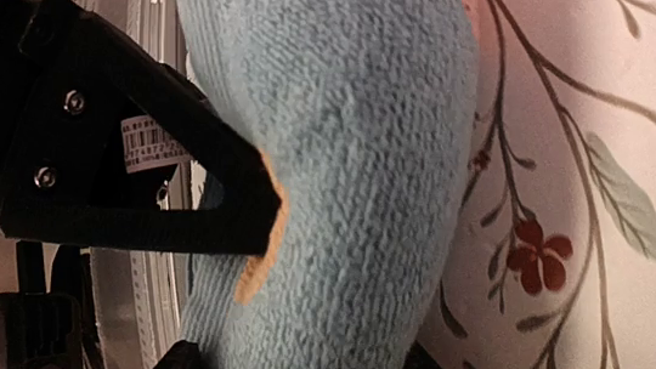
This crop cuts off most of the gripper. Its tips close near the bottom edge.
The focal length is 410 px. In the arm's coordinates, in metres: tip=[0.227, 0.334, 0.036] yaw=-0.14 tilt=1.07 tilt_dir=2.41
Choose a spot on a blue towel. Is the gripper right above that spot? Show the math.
Blue towel: pixel (323, 4)
Spot straight below the gripper: (294, 359)
Gap right in the picture ~ 0.029 m
Gap up in the picture ~ 0.076 m
Picture right, in the arm's axes = (cos(yaw), sin(yaw)) = (cos(-0.14), sin(-0.14)) = (0.990, -0.140)
Picture up, in the arm's axes = (-sin(yaw), cos(yaw)) = (0.140, 0.990)
Move = gap right * picture right + gap up * picture up = 0.029 * (0.990, -0.140) + 0.076 * (0.140, 0.990) = (0.039, 0.071) m
New position = tip + move = (0.227, 0.334) + (0.039, 0.071) = (0.266, 0.405) m
Distance to move = sqrt(0.039**2 + 0.071**2) = 0.081 m
Lined up (within 0.02 m)? 0.081 >= 0.02, so no
